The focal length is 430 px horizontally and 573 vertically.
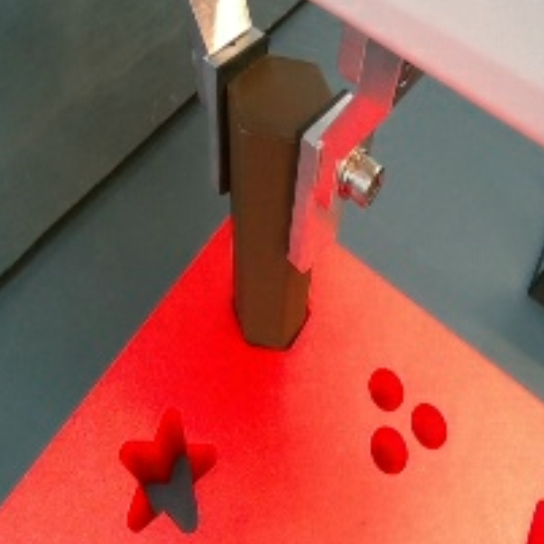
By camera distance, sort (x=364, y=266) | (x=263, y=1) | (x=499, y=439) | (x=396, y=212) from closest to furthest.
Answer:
(x=499, y=439)
(x=364, y=266)
(x=396, y=212)
(x=263, y=1)

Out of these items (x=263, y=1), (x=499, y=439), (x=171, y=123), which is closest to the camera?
(x=499, y=439)

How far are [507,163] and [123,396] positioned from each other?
12.06 inches

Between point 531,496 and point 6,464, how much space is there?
241 mm

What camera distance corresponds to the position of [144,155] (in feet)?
1.010

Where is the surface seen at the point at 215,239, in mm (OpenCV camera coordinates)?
(-29, -12, 215)

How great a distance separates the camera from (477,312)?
0.888 feet

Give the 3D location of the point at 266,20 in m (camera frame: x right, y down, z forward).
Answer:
(-0.005, -0.167, 0.379)

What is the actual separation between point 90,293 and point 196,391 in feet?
0.365

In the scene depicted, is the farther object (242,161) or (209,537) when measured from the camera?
(209,537)

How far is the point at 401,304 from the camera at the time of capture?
0.681 ft

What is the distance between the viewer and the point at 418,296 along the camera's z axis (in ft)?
0.893

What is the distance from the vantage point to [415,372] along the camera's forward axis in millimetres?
192

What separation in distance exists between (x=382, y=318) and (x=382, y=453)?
46mm

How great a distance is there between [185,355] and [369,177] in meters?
0.108

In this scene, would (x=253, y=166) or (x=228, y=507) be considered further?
(x=228, y=507)

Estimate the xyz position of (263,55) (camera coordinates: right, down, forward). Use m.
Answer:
(-0.003, -0.052, 0.137)

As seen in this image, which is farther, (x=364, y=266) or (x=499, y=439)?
(x=364, y=266)

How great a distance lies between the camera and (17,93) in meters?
0.246

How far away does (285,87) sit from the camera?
129 mm

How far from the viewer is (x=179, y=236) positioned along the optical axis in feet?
0.910

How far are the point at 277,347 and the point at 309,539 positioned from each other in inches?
2.33

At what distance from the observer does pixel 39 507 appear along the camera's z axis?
15.1cm
